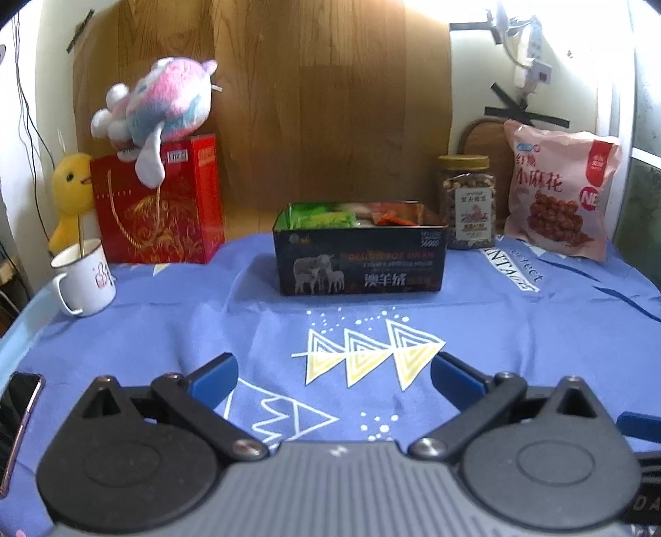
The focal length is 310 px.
the red gift bag at pixel (159, 206) compared to the plush toy at pixel (160, 103), nearer:
plush toy
viewer distance to the white mug at pixel (82, 276) (cm):
29.1
sensor-to-dark open box at pixel (359, 264) distance (cm):
34.1
measured distance the plush toy at pixel (160, 103) to the red gift bag at pixel (159, 206) (cm):
14.8
